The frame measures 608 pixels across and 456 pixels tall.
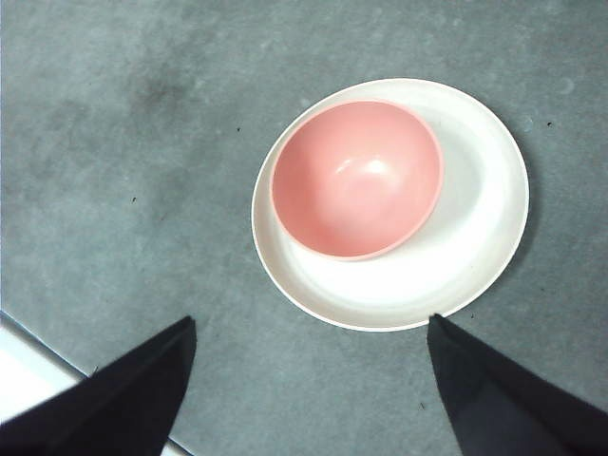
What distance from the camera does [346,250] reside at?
12.19 inches

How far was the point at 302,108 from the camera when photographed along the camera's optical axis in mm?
396

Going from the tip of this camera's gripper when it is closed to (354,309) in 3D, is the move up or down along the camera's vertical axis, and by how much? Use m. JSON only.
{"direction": "down", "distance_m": 0.030}

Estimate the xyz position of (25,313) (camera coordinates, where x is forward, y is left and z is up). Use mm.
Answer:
(408, 272, -82)

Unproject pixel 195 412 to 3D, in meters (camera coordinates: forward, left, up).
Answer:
(0.325, 0.088, -0.140)

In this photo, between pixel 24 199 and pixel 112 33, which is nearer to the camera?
pixel 24 199

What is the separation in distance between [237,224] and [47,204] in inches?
8.89

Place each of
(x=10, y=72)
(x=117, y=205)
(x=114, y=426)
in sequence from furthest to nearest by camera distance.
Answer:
(x=10, y=72)
(x=117, y=205)
(x=114, y=426)

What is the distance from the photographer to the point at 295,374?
313mm

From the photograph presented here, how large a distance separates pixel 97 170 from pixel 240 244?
0.195m

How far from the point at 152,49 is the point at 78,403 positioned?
491 millimetres

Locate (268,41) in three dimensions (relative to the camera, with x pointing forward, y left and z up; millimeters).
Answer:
(439, 44, 189)

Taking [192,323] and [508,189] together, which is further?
[508,189]

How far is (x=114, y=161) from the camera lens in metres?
0.443

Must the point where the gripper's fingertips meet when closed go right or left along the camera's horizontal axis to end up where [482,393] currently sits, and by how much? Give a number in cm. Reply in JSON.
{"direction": "right", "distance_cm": 3.5}

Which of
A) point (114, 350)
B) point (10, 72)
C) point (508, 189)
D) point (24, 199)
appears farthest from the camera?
point (10, 72)

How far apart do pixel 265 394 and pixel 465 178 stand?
0.220 m

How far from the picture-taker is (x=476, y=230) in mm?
307

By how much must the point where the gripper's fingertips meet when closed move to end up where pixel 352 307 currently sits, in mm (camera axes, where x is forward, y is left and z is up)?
(187, -29, -29)

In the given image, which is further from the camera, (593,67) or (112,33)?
(112,33)

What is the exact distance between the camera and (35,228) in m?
0.443

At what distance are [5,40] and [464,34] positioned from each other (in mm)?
609

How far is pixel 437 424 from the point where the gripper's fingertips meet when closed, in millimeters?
197

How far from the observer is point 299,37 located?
42.8cm

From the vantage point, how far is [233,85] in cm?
43.1

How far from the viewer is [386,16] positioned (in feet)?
1.330

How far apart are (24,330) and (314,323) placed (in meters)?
0.288
